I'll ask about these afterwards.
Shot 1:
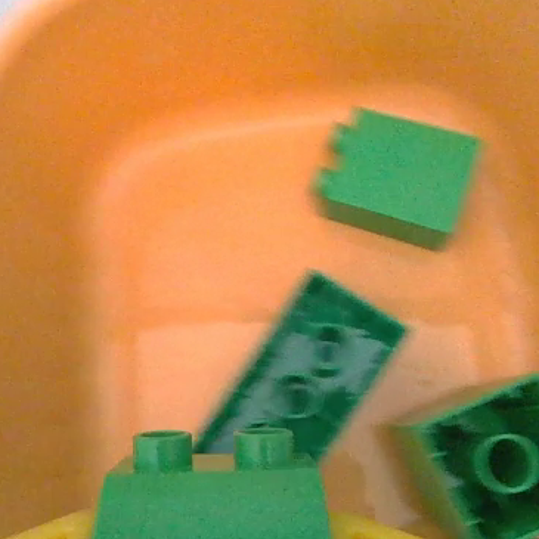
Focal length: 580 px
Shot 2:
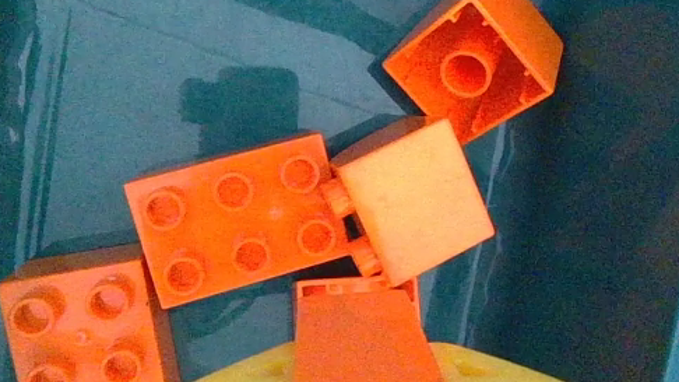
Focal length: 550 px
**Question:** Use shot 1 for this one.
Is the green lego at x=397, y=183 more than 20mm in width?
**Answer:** yes

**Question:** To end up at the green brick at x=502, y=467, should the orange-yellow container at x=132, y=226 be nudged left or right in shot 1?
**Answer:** right

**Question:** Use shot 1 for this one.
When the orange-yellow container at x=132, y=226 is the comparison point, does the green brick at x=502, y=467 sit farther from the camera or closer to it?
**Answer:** closer

